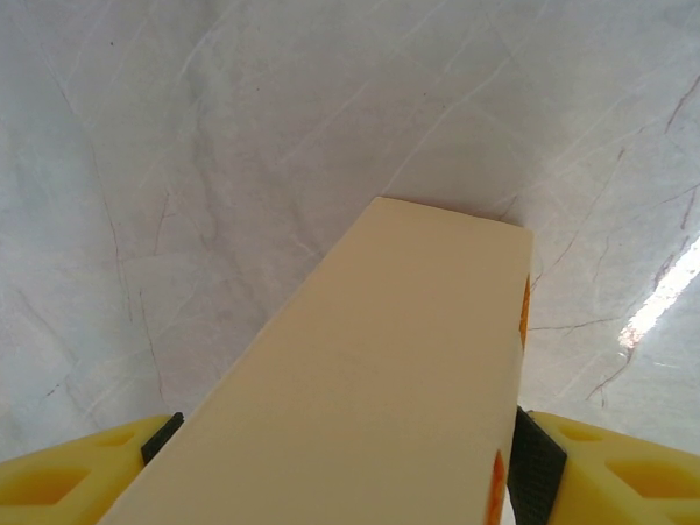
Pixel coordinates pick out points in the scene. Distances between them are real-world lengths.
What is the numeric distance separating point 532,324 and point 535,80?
0.214 feet

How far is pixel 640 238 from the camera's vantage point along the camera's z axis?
0.11 metres

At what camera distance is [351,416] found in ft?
0.22

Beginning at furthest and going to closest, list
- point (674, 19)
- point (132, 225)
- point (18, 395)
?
point (18, 395) → point (132, 225) → point (674, 19)

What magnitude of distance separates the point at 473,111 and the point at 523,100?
0.035 feet

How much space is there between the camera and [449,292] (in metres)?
0.09

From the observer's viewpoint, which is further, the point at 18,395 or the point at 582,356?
the point at 18,395

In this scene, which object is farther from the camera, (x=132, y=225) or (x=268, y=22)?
(x=132, y=225)

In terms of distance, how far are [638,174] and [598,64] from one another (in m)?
0.03

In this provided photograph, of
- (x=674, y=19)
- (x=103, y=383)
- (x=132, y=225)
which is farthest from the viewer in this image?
(x=103, y=383)

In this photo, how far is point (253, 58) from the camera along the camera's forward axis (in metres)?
0.11

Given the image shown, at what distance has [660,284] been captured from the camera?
0.371ft

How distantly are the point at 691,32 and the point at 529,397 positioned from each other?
10.3 centimetres

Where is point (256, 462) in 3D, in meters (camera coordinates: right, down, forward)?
(-0.012, 0.027, 0.060)

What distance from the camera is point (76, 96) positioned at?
130mm

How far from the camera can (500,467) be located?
6.5 cm

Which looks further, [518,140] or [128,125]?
[128,125]

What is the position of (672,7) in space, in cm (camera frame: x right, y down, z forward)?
(5.9, -4.7, 8.5)

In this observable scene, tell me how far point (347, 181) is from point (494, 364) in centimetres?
6.4

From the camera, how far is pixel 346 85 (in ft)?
0.35

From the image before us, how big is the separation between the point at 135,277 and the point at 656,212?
160 mm

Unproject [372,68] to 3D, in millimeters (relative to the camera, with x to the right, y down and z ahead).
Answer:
(5, -44, 104)

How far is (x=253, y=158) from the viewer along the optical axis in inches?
4.93
